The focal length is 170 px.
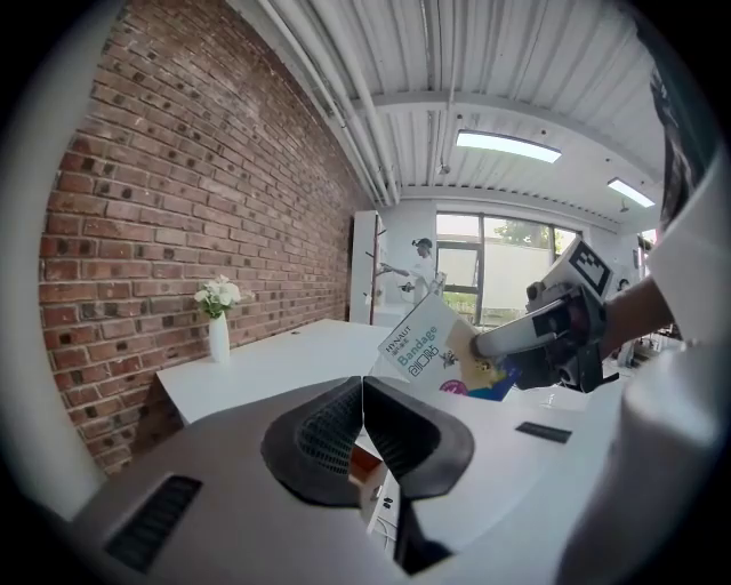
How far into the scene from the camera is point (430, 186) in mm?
2713

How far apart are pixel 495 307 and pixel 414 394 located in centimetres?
372.2

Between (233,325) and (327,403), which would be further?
(233,325)

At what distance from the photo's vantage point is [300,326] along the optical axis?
3.973 ft

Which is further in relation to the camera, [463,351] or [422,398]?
[463,351]

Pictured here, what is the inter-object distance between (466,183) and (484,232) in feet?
3.275

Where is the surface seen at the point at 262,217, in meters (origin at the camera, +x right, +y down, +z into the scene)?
(-0.513, -0.409, 0.780)

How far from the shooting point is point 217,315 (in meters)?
0.511

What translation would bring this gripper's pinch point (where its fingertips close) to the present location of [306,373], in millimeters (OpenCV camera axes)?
(-205, 224, 471)

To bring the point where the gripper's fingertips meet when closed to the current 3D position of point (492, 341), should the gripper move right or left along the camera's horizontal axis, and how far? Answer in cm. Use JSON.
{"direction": "right", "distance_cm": 11.6}

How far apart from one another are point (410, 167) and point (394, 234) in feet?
3.790

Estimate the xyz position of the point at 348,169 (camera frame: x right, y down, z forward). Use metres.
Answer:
(-0.147, -1.501, 1.773)

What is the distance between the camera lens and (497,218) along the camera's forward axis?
270.9 centimetres

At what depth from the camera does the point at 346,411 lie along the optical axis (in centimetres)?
8.2

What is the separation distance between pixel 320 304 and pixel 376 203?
245.6cm

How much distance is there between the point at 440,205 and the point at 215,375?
3.631 metres

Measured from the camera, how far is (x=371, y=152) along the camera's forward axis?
1.573 meters

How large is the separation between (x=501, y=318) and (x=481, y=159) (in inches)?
108.29

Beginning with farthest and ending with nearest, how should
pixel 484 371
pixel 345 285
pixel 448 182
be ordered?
pixel 448 182 → pixel 345 285 → pixel 484 371

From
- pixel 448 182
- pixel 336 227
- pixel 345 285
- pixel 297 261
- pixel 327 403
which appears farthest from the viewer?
pixel 448 182

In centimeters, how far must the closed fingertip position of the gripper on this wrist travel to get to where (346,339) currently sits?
91.5

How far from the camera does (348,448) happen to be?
82 millimetres

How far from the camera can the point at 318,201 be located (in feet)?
4.140

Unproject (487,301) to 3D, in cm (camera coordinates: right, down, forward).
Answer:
(237.9, 8.7, 285.5)

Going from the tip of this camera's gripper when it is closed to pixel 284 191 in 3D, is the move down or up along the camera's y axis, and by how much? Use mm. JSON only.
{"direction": "up", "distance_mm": 688}

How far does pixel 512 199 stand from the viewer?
2.276 m

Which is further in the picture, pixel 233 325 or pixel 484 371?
pixel 233 325
